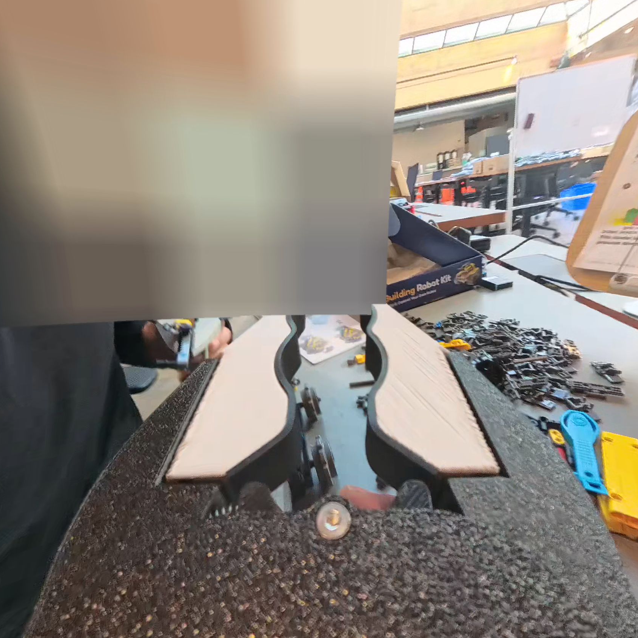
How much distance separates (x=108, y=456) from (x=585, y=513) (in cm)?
42.2

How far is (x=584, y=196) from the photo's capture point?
3467 mm

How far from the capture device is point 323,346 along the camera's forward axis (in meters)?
0.475

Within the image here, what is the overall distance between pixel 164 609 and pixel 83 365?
0.378 meters

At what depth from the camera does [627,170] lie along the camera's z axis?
0.348m

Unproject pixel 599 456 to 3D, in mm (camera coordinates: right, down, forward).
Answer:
(213, 105, 216)

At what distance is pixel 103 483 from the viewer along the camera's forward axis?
0.204 feet

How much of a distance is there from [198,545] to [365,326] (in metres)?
0.090

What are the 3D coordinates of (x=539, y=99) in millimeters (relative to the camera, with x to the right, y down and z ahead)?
(1857, -1826, 2501)

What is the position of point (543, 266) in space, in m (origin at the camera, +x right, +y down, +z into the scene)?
(0.479, -0.108, 0.625)

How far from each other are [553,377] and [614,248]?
18.8 cm

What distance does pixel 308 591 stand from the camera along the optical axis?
0.043 m

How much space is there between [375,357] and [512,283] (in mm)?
571

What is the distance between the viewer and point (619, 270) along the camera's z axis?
33.4 cm

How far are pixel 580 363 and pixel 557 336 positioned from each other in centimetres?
6.6

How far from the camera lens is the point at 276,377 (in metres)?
0.087

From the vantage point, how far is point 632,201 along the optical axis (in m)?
0.338

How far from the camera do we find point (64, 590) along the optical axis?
48 millimetres
